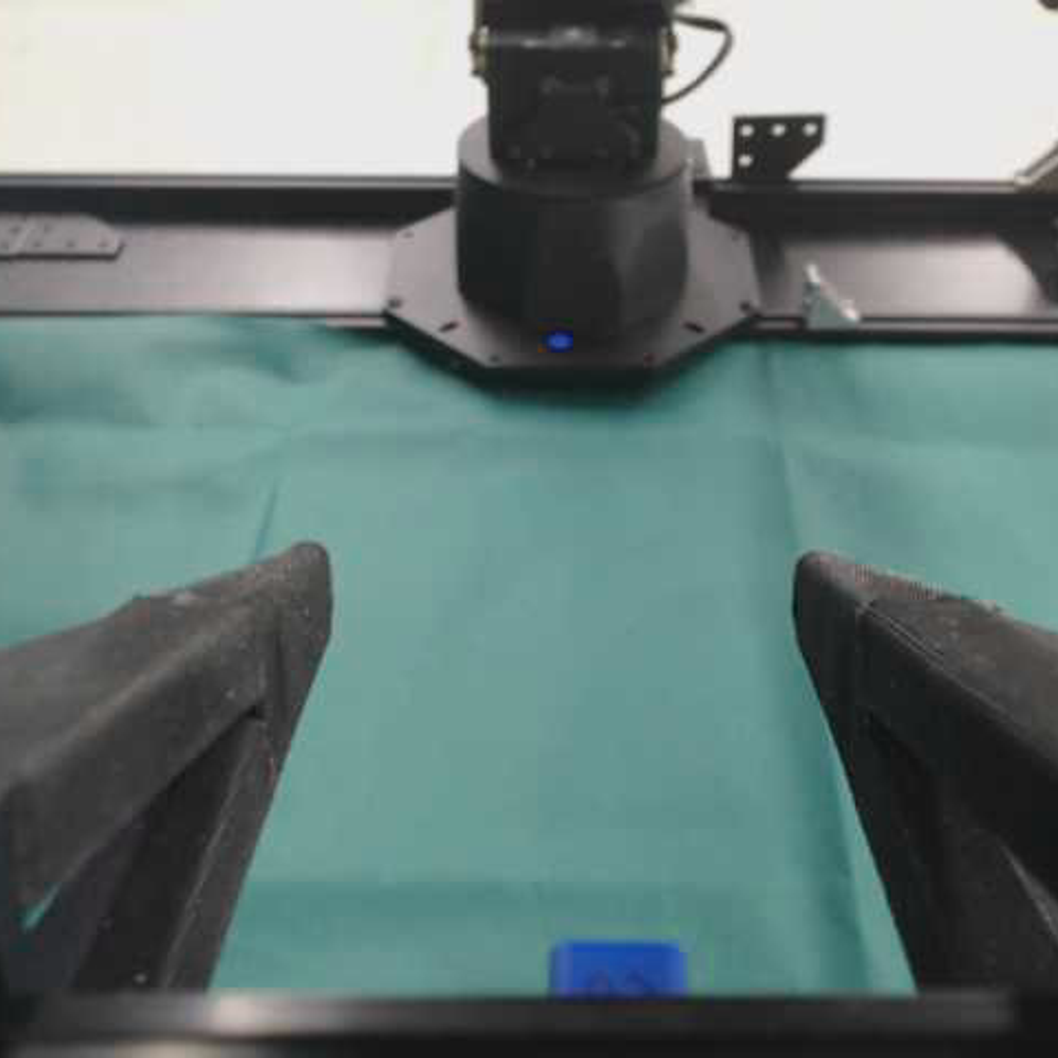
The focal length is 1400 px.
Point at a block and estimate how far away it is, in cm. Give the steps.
Pixel: (618, 966)
Opposite edges: (549, 968), (686, 968)
Apparent size = 686 - 549 = 137 px
Real size ≈ 3.9 cm
Depth = focal length × real size / apparent size = 1400 × 3.9 / 137 = 39.9 cm
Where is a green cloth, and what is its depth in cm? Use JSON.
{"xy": [574, 598], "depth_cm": 59.4}
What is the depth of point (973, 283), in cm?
80.4
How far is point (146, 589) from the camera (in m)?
0.598
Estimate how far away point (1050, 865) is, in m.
0.104
